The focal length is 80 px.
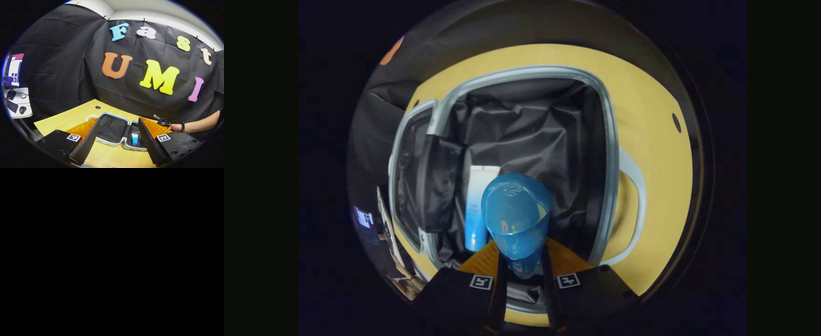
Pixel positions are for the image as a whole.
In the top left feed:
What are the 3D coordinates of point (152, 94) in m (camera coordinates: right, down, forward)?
(0.373, 0.114, 0.627)

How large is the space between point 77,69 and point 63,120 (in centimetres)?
64.8

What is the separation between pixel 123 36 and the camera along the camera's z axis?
71.7 cm

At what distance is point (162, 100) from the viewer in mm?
591

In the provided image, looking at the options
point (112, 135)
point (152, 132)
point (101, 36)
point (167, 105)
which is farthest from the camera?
point (101, 36)

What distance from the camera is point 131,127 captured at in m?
0.449

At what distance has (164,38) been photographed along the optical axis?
0.550 m

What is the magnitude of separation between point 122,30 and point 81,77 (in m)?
0.815

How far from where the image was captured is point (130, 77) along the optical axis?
2.312ft

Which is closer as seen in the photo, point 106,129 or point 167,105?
point 106,129

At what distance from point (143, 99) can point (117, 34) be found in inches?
34.58

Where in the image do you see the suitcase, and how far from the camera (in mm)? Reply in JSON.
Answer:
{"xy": [121, 129], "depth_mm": 422}

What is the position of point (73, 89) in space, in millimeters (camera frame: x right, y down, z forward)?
(-473, 70, 858)

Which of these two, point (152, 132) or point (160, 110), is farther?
point (160, 110)

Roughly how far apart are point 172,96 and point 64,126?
0.909 meters

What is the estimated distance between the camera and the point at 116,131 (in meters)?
0.395

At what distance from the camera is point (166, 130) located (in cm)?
7.1

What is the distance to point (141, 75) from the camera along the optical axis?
665 mm
